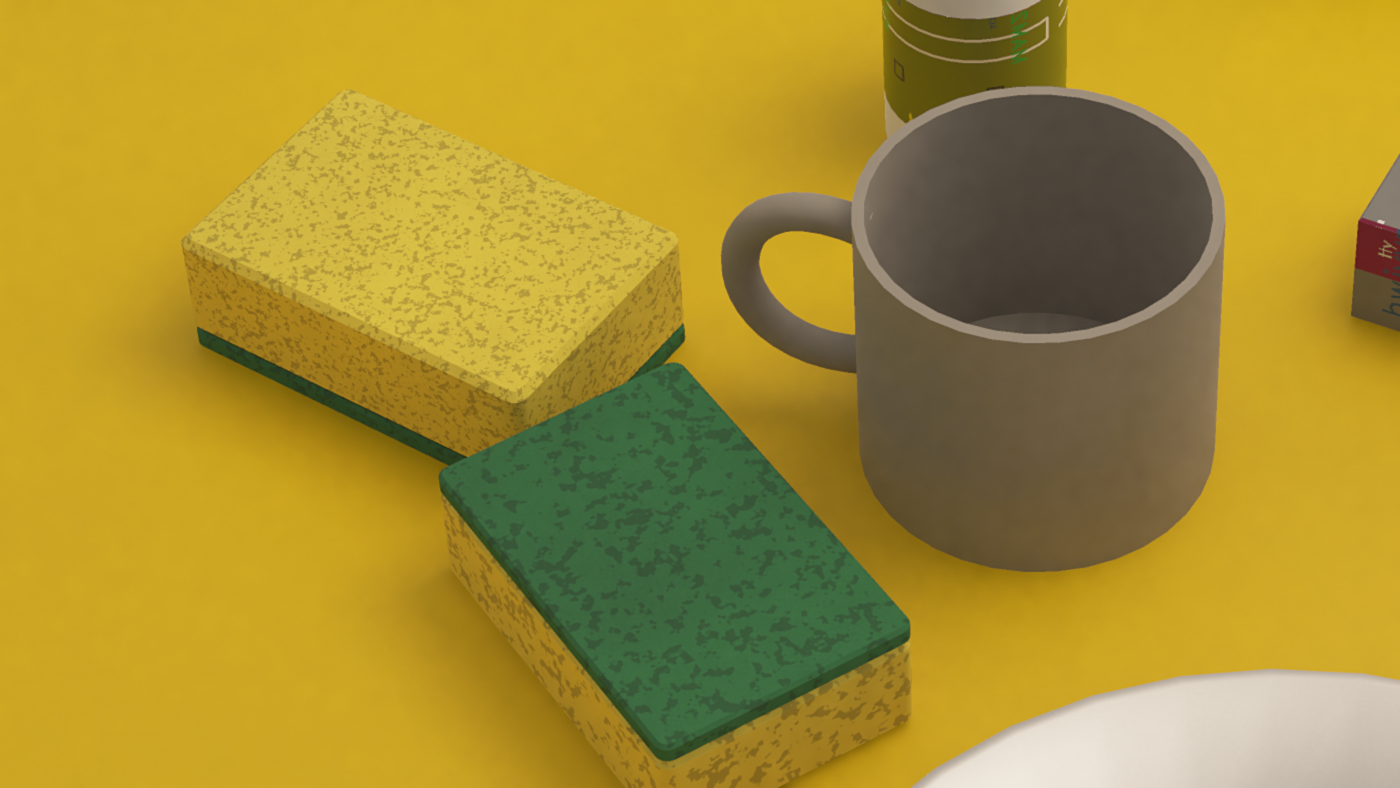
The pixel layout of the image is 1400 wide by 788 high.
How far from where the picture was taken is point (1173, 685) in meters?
1.072

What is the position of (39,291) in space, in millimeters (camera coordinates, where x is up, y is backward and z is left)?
(27, -1219, 177)

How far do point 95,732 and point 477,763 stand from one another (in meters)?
0.095

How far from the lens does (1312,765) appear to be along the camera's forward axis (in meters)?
1.064

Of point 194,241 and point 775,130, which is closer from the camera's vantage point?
point 194,241

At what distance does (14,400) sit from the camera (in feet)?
3.907

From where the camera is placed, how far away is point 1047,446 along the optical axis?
1.099 m

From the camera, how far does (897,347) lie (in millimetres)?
1099

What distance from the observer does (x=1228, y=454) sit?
1.156 metres

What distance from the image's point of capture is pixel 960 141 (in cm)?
114.1

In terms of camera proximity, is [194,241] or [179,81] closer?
[194,241]

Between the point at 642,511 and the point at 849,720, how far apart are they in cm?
7.3

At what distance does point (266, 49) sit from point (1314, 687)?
0.380 meters

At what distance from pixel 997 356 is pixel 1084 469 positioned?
4.5cm

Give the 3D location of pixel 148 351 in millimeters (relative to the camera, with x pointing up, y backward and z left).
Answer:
(11, -1201, 146)

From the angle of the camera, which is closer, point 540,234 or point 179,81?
point 540,234

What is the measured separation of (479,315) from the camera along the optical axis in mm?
1149

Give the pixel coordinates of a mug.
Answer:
(1023, 259)
